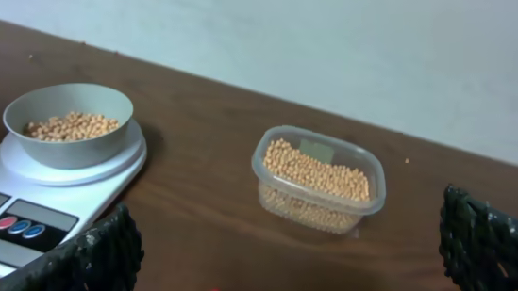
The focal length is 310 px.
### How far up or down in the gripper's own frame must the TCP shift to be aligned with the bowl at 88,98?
down: 6.2 cm

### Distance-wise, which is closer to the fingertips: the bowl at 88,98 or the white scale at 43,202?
white scale

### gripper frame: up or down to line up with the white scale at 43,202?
down

